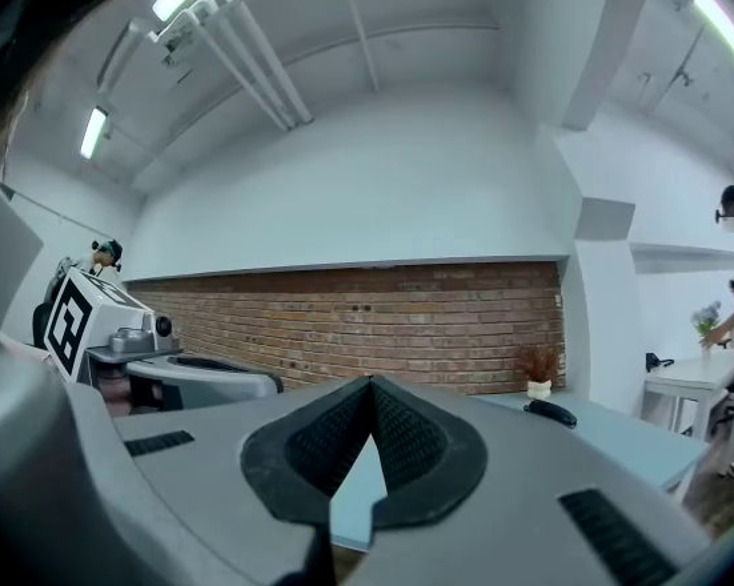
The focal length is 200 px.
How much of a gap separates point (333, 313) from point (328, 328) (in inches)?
3.58

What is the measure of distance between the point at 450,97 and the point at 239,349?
2496 millimetres

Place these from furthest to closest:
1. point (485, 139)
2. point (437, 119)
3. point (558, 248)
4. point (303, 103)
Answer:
point (303, 103)
point (437, 119)
point (485, 139)
point (558, 248)

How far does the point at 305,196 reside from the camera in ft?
4.014

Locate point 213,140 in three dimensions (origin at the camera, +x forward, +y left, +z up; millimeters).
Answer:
(1764, 1945, 1869)

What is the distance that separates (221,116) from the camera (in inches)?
58.10

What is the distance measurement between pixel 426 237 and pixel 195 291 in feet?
6.724

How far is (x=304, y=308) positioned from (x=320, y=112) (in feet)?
5.709

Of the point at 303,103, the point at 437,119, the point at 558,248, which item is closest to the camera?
the point at 558,248

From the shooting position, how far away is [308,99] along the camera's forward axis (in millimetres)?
1466

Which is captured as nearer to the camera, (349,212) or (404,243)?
(404,243)

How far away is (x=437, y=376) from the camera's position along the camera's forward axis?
95.1cm

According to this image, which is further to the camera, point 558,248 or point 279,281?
point 279,281

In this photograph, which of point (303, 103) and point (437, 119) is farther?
point (303, 103)

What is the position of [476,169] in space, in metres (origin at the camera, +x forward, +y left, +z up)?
(0.945, -0.627, 0.700)

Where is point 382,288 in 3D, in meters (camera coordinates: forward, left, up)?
(1.112, -0.089, 0.025)

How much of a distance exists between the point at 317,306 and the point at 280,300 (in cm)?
29.1

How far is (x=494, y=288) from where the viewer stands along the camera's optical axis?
0.947 meters

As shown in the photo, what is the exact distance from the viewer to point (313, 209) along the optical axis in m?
1.182

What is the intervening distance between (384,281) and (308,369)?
2.242 feet

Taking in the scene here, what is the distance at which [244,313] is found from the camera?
4.450 feet

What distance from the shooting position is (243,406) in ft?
0.218

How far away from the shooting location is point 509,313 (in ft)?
2.967
